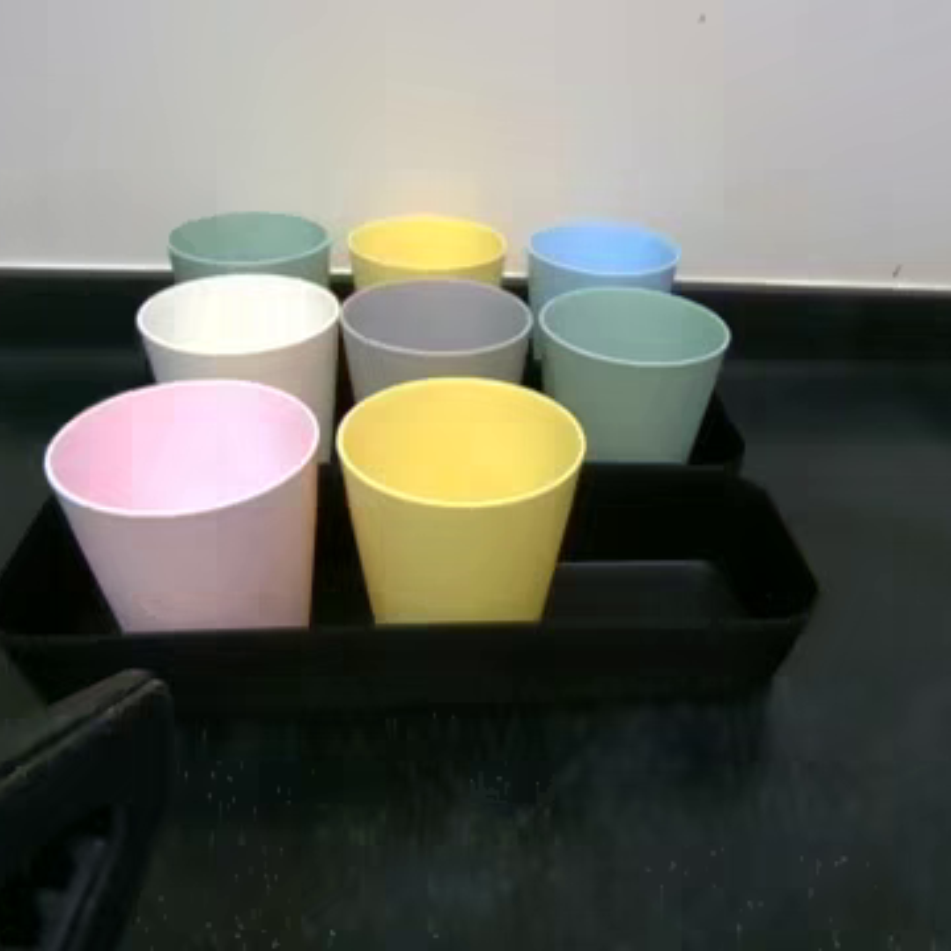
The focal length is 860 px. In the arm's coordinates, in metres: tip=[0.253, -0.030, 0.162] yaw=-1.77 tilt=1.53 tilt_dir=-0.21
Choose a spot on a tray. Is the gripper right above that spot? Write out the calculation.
Tray: pixel (476, 664)
Spot straight below the gripper: below the picture
Gap right in the picture: about -0.020 m
Gap up in the picture: about 0.138 m
Picture right, in the arm's axes = (cos(yaw), sin(yaw)) = (cos(-1.77), sin(-1.77)) = (-0.198, -0.980)
Picture up, in the arm's axes = (-sin(yaw), cos(yaw)) = (0.980, -0.198)
Move = gap right * picture right + gap up * picture up = -0.020 * (-0.198, -0.980) + 0.138 * (0.980, -0.198) = (0.139, -0.008) m
Target = tip + move = (0.253, -0.030) + (0.139, -0.008) = (0.392, -0.038) m
Length of the move = sqrt(0.139^2 + (-0.008)^2) = 0.139 m
Lined up (within 0.02 m)? 0.139 >= 0.02, so no
